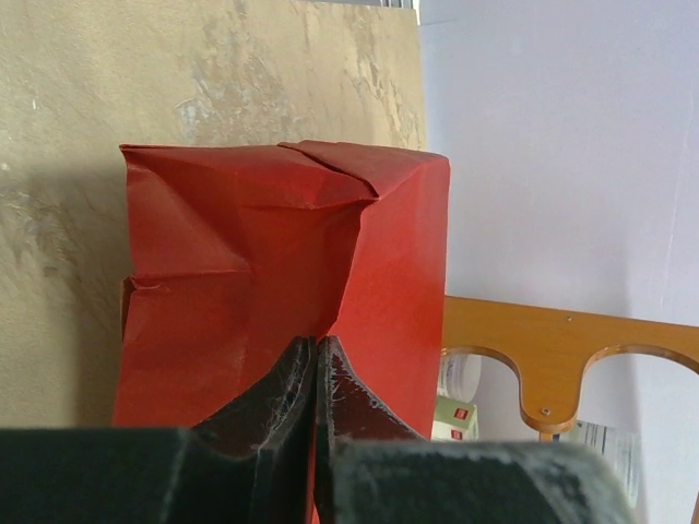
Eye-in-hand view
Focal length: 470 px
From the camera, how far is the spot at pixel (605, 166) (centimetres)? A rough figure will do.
46 centimetres
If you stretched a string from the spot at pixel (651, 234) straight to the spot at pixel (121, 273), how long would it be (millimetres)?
475 millimetres
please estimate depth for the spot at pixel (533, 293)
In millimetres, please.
543 millimetres
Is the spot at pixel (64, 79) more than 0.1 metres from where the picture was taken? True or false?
True
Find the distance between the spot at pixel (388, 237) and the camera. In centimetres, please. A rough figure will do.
17 centimetres
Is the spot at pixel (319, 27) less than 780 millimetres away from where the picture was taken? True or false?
True
